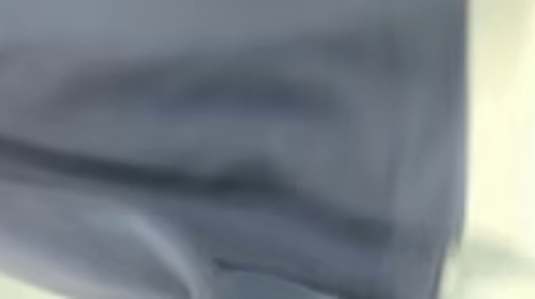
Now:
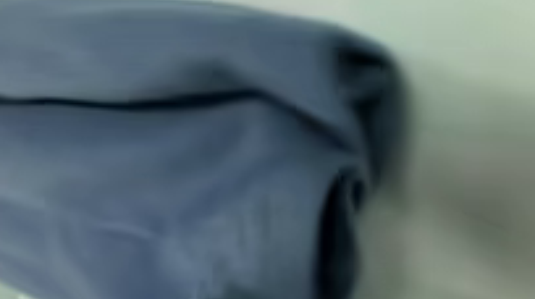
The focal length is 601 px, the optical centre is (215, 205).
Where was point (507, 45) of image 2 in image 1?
out of view
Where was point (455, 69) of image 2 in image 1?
out of view
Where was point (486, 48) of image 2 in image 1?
out of view
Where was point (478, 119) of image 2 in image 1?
out of view
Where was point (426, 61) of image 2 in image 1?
out of view
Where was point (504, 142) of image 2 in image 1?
out of view
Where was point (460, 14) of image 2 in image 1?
out of view
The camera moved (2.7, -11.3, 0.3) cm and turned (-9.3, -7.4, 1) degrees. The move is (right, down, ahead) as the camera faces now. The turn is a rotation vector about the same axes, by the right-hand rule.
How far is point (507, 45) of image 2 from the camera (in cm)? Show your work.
In image 1: out of view, so can't triangulate
Estimated depth: about 11.5 cm
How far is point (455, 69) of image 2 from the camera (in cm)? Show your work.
In image 1: out of view, so can't triangulate
Estimated depth: about 12.4 cm
